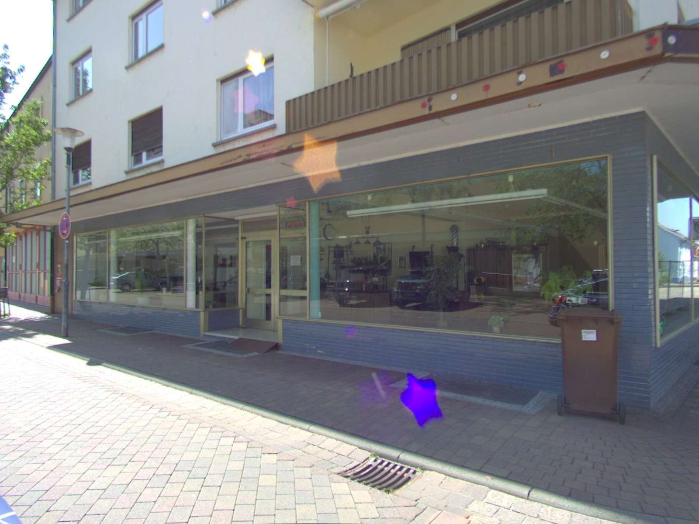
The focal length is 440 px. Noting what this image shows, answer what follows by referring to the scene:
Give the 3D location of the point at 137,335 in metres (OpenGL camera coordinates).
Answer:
(-4.98, -1.68, -9.92)

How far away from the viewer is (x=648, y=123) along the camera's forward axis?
4.88m

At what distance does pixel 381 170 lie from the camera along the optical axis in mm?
6823

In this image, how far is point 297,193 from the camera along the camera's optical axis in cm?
776

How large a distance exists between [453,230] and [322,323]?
5471mm

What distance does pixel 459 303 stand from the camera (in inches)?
399

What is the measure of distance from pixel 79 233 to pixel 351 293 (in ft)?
30.3

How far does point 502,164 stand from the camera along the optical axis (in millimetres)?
5732

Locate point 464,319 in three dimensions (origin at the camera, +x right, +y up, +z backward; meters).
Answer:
(2.54, -1.24, -9.94)

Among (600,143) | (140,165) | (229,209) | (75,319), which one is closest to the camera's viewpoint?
(600,143)

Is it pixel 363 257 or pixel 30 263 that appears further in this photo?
pixel 30 263

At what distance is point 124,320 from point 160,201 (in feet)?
11.5

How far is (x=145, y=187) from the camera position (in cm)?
826

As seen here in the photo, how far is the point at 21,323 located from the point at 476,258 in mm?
12956

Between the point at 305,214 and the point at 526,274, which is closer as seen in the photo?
the point at 305,214

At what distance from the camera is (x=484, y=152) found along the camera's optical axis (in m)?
5.83

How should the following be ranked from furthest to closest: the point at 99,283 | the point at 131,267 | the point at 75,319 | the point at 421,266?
the point at 131,267, the point at 99,283, the point at 75,319, the point at 421,266

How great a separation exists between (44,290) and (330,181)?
16.4m

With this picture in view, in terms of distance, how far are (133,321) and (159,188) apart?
4.41m

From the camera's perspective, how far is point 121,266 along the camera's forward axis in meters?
14.8

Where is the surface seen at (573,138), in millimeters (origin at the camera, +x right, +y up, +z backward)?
(2611, 1411, -5317)

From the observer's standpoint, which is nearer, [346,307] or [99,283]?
[346,307]

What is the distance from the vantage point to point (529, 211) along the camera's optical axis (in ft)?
40.6
